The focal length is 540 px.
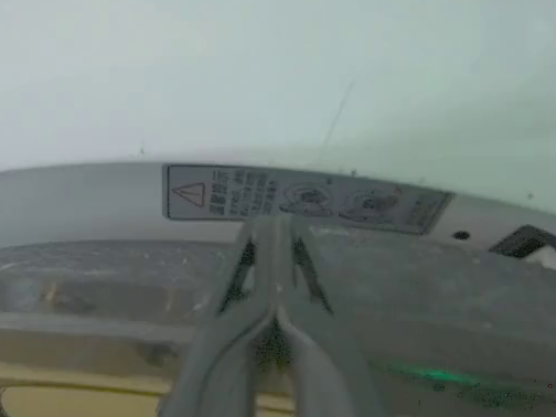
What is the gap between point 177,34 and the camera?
98 millimetres

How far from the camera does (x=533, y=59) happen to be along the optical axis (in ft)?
0.30

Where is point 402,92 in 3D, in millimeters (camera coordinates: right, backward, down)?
(23, -100, -22)

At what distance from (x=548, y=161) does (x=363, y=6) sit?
0.171 ft

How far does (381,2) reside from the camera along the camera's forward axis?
8.7 cm

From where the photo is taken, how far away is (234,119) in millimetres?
111

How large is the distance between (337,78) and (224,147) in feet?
0.10

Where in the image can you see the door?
(60, 329)

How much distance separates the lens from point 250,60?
0.326ft

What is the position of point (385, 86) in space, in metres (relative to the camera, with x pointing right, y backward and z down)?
(0.020, -0.099, -0.022)

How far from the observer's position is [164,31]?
0.10 metres

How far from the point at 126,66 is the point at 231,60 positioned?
22mm

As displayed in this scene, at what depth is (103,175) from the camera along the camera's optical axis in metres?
0.14

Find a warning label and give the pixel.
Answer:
(308, 196)

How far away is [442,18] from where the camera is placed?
0.09 meters

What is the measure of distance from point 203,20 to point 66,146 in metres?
0.05
